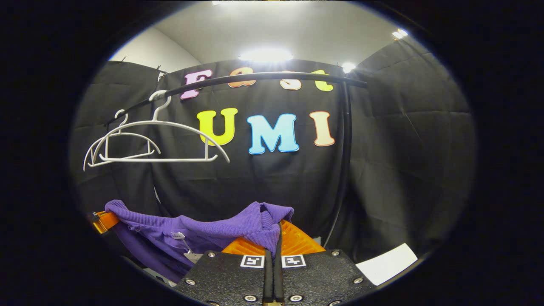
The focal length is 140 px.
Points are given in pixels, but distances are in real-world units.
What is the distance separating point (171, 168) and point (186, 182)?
0.171 meters

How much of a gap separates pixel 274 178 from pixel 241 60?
116.9 cm

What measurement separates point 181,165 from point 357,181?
128.4 centimetres

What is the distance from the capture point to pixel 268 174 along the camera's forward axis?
954 mm

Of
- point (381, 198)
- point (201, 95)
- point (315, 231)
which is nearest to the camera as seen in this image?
point (381, 198)

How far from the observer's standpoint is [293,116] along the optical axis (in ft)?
3.127

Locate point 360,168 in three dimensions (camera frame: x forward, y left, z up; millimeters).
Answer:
(835, -631, -103)

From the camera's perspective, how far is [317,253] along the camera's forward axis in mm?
62

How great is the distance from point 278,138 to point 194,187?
74.6 centimetres

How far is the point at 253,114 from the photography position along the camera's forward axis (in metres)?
0.933

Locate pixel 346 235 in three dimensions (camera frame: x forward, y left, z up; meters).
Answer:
(0.863, -0.631, -0.773)

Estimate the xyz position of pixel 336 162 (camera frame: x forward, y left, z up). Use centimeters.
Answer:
(101.6, -51.5, -5.3)

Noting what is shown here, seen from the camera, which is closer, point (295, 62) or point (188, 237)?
point (188, 237)

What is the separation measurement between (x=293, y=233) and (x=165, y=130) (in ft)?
3.953

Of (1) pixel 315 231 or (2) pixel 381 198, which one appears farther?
(1) pixel 315 231

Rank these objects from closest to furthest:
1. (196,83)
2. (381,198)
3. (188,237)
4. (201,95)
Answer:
1. (188,237)
2. (196,83)
3. (381,198)
4. (201,95)

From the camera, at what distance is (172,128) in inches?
33.52

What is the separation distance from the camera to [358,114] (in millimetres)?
893

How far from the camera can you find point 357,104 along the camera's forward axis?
881mm

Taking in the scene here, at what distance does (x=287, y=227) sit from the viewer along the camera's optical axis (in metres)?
0.111

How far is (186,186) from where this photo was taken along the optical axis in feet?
2.789

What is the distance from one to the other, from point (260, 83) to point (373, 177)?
1.104 m
